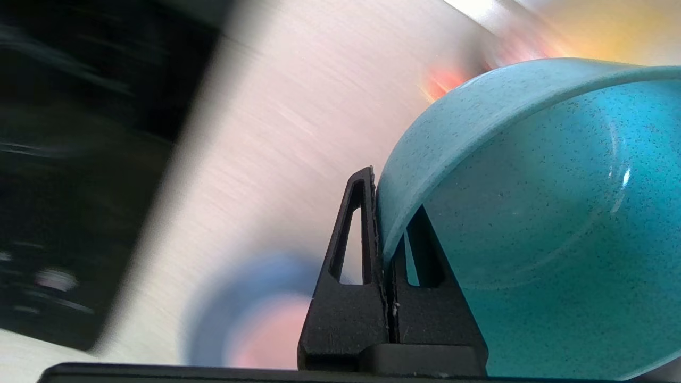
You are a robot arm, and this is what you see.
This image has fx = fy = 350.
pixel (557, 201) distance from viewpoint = 14.4 cm
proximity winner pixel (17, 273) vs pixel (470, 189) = Pixel (470, 189)
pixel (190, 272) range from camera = 32.6 cm
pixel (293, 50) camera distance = 33.3 cm
